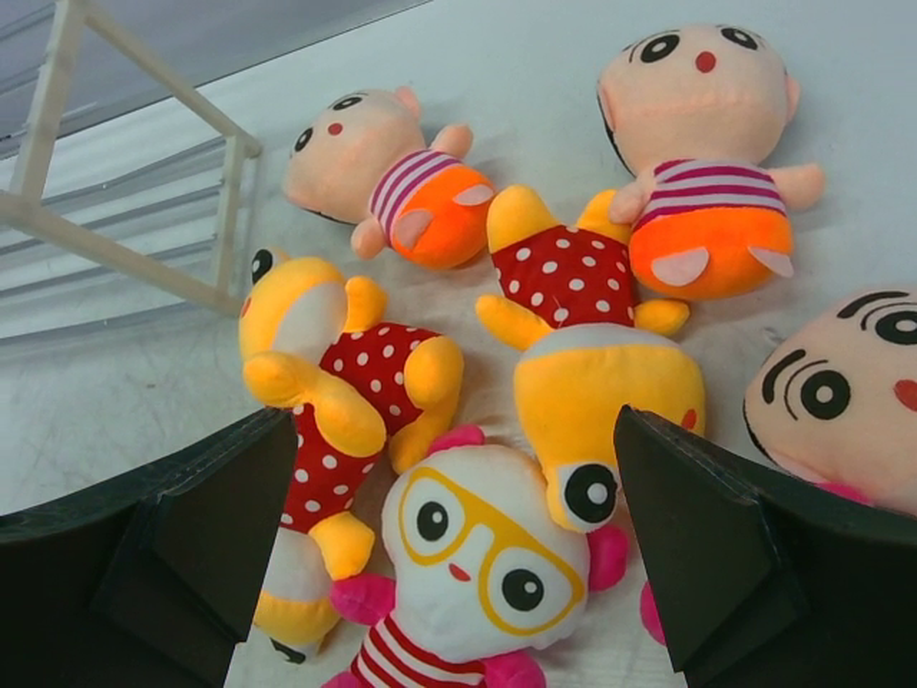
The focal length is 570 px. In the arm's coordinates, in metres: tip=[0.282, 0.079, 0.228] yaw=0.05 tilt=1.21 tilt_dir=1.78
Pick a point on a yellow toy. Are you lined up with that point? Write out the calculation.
Yellow toy: pixel (599, 354)
Where the gripper would land if lowered vertically: (569, 465)
Gap right in the picture ≈ 0.021 m
Gap up in the picture ≈ 0.052 m
Picture right, in the arm's axes = (cos(yaw), sin(yaw)) = (cos(0.05), sin(0.05)) = (0.999, 0.050)
Picture up, in the arm's axes = (-sin(yaw), cos(yaw)) = (-0.050, 0.999)
Move = gap right × picture right + gap up × picture up = 0.021 × (0.999, 0.050) + 0.052 × (-0.050, 0.999) = (0.018, 0.053) m
Goal = tip + move = (0.282, 0.079) + (0.018, 0.053) = (0.300, 0.132) m
Length of the move = √(0.018² + 0.053²) = 0.056 m
Lined up (within 0.02 m)? 0.056 ≥ 0.02, so no
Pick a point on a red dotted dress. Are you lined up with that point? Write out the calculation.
Red dotted dress: pixel (568, 273)
Where the gripper would land if lowered vertically: (569, 465)
Gap right in the picture ≈ 0.003 m
Gap up in the picture ≈ 0.111 m
Picture right, in the arm's axes = (cos(yaw), sin(yaw)) = (cos(0.05), sin(0.05)) = (0.999, 0.050)
Picture up, in the arm's axes = (-sin(yaw), cos(yaw)) = (-0.050, 0.999)
Move = gap right × picture right + gap up × picture up = 0.003 × (0.999, 0.050) + 0.111 × (-0.050, 0.999) = (-0.003, 0.111) m
Goal = tip + move = (0.282, 0.079) + (-0.003, 0.111) = (0.279, 0.190) m
Length of the move = √((-0.003)² + 0.111²) = 0.111 m
Lined up (within 0.02 m)? 0.111 ≥ 0.02, so no
